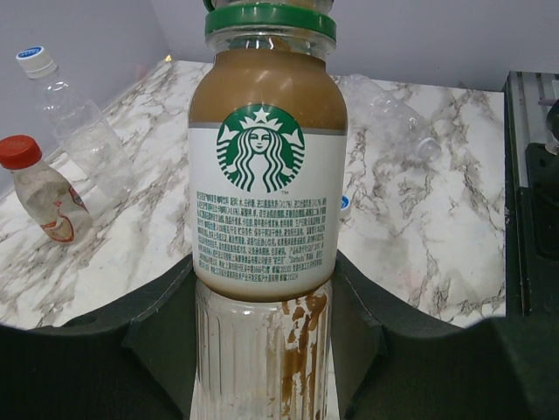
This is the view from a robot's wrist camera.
Question: For my depth test, please say which of pixel x=29, y=117 and pixel x=83, y=136 is the farther object.
1: pixel x=83, y=136
2: pixel x=29, y=117
Answer: 2

Question: Kindly provide the distance between pixel x=143, y=324 and pixel x=172, y=154.
1: 21 in
2: 14 in
3: 6 in
4: 9 in
Answer: 1

Question: Which is the more faraway one, pixel x=143, y=324 or pixel x=45, y=24?
1: pixel x=45, y=24
2: pixel x=143, y=324
Answer: 1

Question: Hey, which is nearer the camera, pixel x=172, y=154 or pixel x=354, y=216?
1: pixel x=172, y=154
2: pixel x=354, y=216
Answer: 2

Question: What is the depth value of pixel x=308, y=291?
1: 4 in
2: 8 in
Answer: 1

Question: Calculate the distance from pixel x=354, y=216 to pixel x=308, y=291.
1: 3 in
2: 14 in
3: 6 in
Answer: 2

